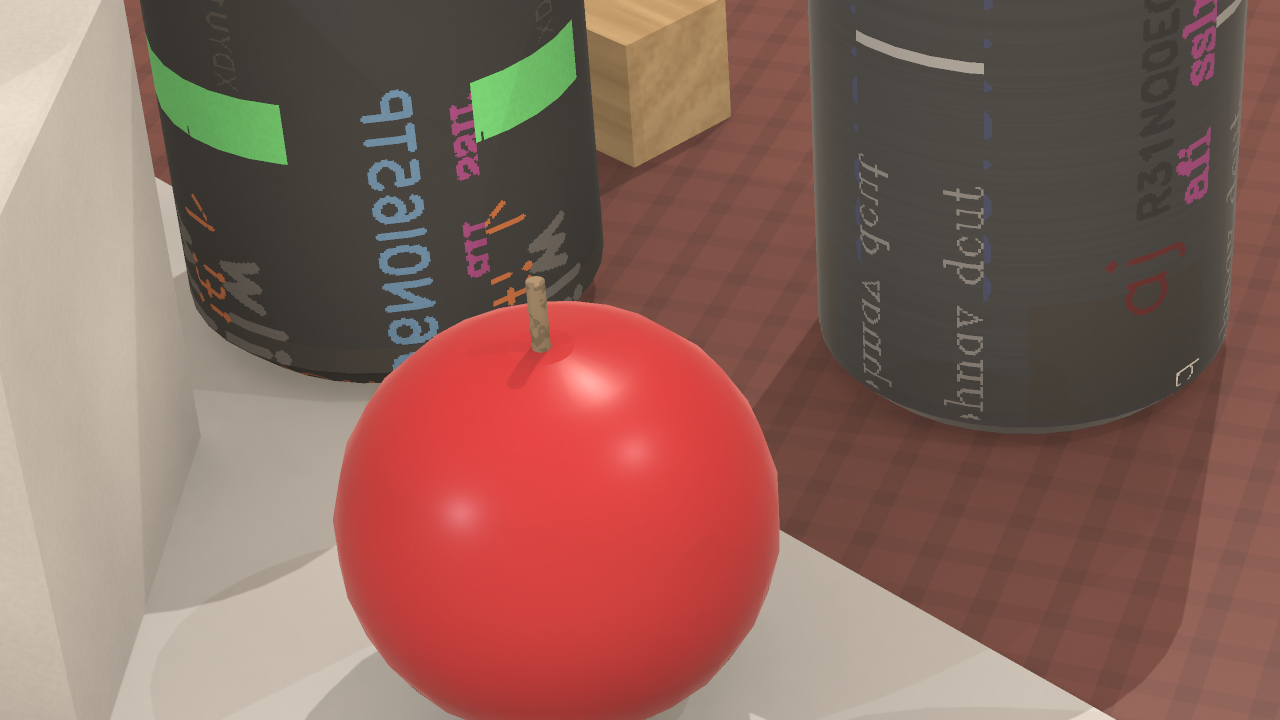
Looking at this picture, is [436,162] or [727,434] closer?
[727,434]

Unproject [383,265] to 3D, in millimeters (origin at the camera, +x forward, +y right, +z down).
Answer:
(458, -40, -15)

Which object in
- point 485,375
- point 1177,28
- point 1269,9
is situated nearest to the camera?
point 485,375

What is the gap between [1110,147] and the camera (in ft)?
1.394

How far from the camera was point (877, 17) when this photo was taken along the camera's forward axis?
423 millimetres

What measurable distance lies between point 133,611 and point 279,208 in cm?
7.0

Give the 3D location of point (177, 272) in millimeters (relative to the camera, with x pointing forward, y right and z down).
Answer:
(510, -80, -15)

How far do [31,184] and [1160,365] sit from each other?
17.6 centimetres

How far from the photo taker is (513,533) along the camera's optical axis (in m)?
0.368

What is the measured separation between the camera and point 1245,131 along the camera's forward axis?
1.739 feet

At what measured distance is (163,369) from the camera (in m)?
0.444

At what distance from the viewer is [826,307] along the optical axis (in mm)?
468

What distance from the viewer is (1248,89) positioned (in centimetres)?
54.3

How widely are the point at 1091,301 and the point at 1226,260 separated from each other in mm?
31

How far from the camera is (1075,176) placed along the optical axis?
42.6 cm

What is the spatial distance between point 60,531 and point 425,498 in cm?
5.2

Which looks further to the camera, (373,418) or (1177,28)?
(1177,28)
